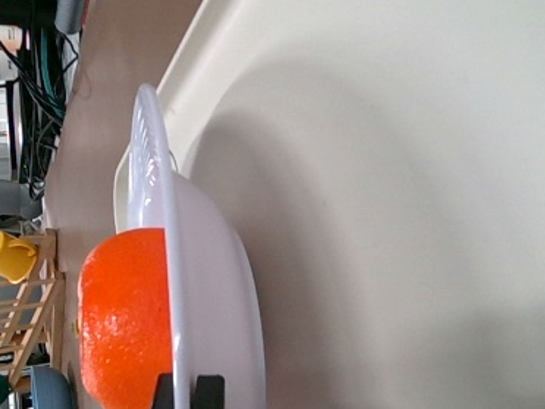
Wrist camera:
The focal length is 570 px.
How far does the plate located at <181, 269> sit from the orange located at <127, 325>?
Approximately 44 millimetres.
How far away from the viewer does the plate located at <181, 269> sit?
Approximately 157 millimetres.
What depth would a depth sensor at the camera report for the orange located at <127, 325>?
Approximately 187 millimetres.
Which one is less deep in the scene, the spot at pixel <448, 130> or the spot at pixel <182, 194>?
The spot at pixel <448, 130>.
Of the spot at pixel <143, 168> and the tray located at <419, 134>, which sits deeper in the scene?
The spot at pixel <143, 168>.
